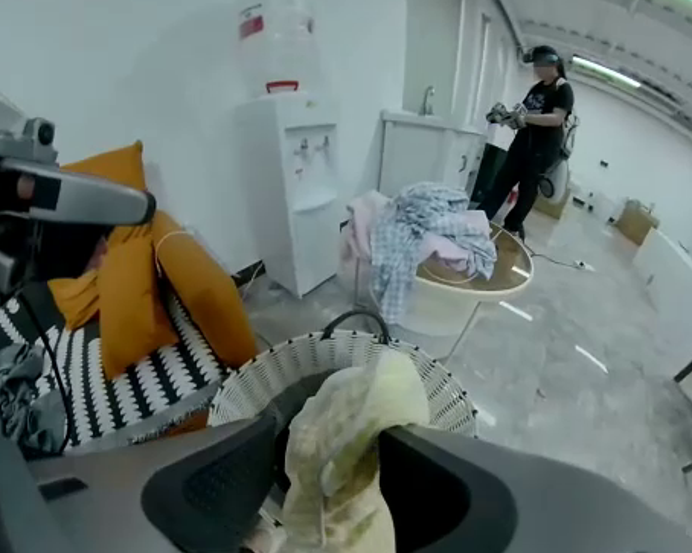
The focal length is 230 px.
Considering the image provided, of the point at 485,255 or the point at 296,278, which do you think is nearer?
the point at 485,255

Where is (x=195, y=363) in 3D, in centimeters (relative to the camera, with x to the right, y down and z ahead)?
(-31.0, 17.2, 39.7)

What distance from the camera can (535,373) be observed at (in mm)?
780

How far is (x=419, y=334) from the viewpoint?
2.390 feet

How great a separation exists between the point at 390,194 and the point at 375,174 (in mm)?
176

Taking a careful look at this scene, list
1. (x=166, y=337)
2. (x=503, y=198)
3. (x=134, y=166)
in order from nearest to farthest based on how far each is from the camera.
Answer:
1. (x=166, y=337)
2. (x=134, y=166)
3. (x=503, y=198)

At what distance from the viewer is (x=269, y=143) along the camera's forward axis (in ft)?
2.334

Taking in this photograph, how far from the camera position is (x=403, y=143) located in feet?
4.637

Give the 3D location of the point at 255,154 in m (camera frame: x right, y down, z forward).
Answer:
(-0.324, -0.458, 0.783)

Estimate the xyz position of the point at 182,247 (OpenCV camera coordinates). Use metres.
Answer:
(-0.371, -0.077, 0.460)

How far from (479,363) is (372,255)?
66.6 centimetres

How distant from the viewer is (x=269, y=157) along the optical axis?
0.742m

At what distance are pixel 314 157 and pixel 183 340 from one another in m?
0.729

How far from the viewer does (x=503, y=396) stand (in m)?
0.706

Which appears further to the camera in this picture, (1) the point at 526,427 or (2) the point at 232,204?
(2) the point at 232,204

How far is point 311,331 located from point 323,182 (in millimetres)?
614

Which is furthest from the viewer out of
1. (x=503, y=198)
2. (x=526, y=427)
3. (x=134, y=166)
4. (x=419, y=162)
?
(x=503, y=198)

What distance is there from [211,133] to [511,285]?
109.9cm

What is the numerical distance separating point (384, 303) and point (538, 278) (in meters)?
1.439

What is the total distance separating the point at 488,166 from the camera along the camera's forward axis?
1.997 meters

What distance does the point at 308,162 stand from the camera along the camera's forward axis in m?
0.797

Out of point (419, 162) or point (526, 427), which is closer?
point (526, 427)

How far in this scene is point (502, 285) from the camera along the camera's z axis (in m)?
0.522
